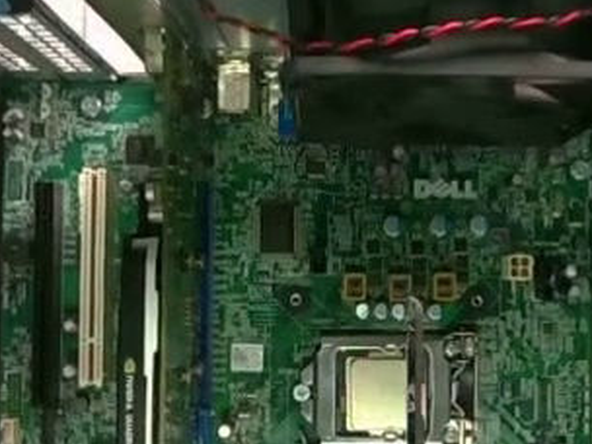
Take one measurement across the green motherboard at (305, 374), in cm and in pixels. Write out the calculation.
True size ~ 24.2 cm
Edges: (1, 370), (589, 378)
Apparent size = sqrt((589 - 1)**2 + (378 - 370)**2) = 588 px
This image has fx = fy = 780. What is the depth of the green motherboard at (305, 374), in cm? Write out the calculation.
Distance from the camera = focal length * true size / apparent size = 780 * 24.2 / 588 = 32.1 cm
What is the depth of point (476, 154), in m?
0.324
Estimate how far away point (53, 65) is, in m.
0.295
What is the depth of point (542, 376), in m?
0.324
